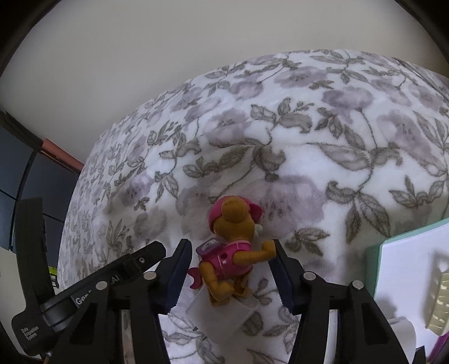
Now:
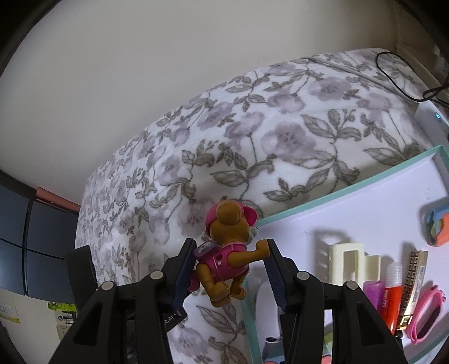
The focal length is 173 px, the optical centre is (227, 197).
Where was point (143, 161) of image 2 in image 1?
[179, 114]
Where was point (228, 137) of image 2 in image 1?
[329, 103]
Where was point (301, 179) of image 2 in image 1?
[425, 184]
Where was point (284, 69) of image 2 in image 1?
[377, 60]
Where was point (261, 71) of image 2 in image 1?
[351, 52]
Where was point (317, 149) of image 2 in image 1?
[434, 155]
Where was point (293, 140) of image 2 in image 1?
[411, 136]
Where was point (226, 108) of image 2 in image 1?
[316, 73]
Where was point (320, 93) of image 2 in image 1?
[420, 97]
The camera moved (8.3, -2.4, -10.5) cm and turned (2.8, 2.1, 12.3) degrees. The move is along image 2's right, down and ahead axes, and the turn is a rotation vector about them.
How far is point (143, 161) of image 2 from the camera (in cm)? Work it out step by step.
Same point in image 1: (179, 114)
Lens distortion: too large to triangulate
Depth ≈ 37.9 cm
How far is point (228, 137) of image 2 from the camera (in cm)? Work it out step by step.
Same point in image 1: (329, 103)
Lens distortion: too large to triangulate
Depth ≈ 26.1 cm
